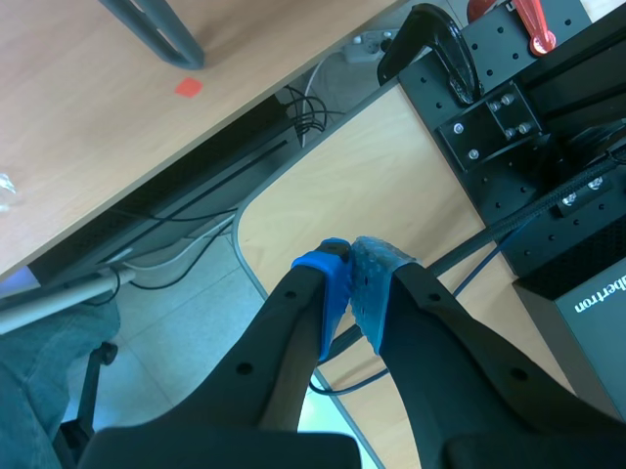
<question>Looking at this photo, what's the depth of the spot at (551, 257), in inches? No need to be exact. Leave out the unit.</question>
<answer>16</answer>
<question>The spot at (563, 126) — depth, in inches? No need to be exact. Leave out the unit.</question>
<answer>12</answer>
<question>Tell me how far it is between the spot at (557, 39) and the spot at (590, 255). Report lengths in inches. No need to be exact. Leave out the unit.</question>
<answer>9</answer>
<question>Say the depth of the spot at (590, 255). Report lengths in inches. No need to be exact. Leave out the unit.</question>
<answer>15</answer>
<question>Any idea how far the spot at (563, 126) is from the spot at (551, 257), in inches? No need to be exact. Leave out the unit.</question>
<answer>6</answer>
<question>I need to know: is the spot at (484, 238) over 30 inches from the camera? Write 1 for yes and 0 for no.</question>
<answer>0</answer>
